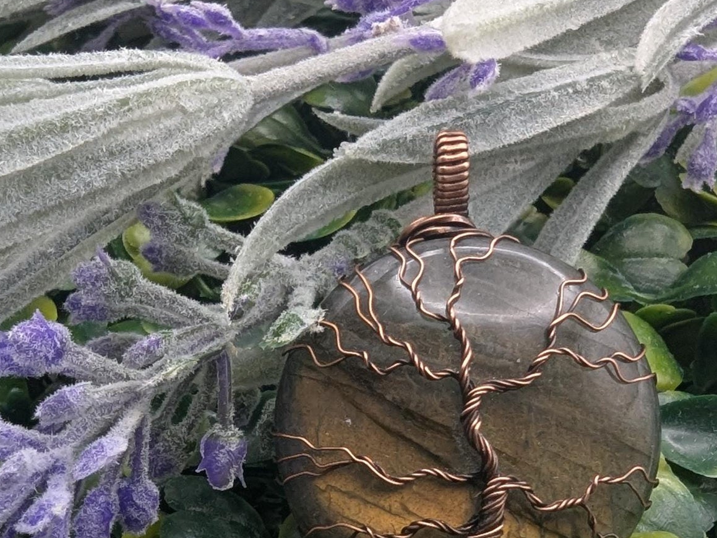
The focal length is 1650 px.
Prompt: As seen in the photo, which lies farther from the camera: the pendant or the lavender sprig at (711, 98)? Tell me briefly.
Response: The lavender sprig.

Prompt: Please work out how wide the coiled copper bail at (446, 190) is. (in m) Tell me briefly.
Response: Best guess: 0.004 m.

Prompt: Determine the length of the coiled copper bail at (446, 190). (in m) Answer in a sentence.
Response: It comes to about 0.011 m.

